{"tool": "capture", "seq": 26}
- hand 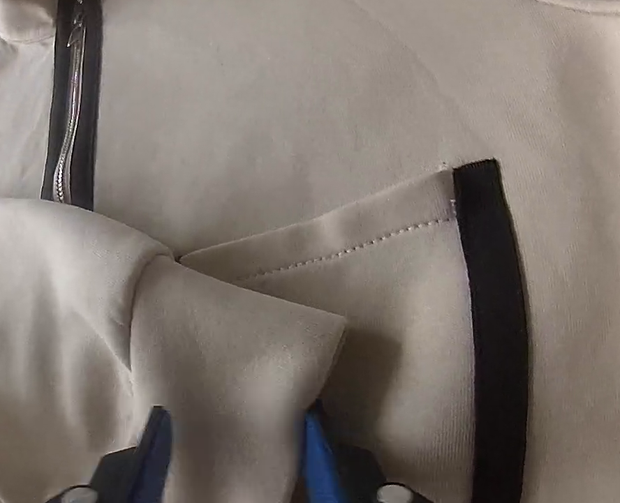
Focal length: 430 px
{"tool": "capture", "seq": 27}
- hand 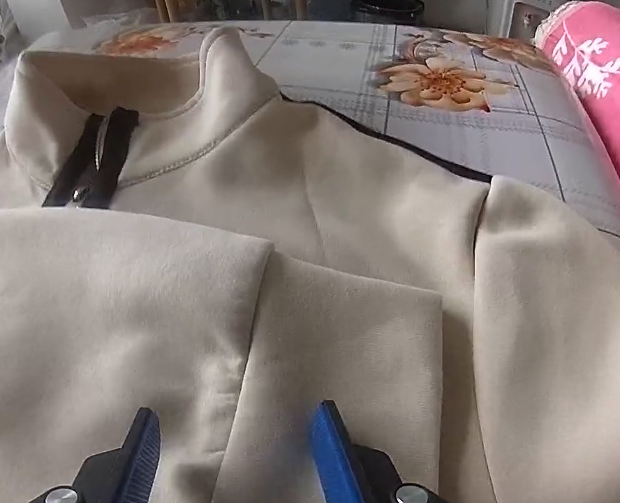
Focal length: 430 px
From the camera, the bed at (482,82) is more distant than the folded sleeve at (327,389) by 154 mm.
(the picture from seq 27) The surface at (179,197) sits 198 mm from the camera.
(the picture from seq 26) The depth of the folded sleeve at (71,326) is 155 mm.
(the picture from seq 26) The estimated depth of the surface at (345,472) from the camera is 83 mm.
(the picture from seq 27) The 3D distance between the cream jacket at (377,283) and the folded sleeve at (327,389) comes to 43 mm.
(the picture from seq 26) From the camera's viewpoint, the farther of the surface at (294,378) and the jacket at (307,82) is the jacket at (307,82).
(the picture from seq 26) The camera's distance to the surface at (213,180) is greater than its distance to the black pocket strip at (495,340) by 51 mm.
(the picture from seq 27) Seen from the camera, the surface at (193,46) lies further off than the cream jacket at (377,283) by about 191 mm.
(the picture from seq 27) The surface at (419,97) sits 271 mm from the camera.
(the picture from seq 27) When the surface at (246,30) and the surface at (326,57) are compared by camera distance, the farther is the surface at (246,30).
